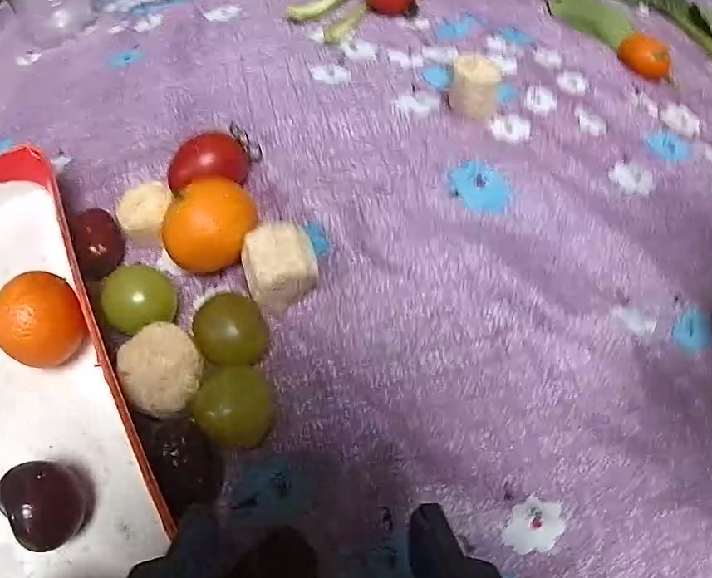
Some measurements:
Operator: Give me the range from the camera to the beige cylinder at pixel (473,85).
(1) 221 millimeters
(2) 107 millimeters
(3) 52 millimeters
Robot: 1
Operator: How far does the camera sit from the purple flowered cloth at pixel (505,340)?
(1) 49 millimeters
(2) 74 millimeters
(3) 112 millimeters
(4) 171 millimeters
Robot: 4
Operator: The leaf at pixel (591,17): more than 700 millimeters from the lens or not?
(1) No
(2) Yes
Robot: 1
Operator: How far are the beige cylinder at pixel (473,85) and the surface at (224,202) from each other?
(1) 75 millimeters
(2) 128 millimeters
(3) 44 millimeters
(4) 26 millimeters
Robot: 2
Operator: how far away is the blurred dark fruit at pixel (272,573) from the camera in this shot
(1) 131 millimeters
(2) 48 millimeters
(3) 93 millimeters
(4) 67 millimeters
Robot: 1
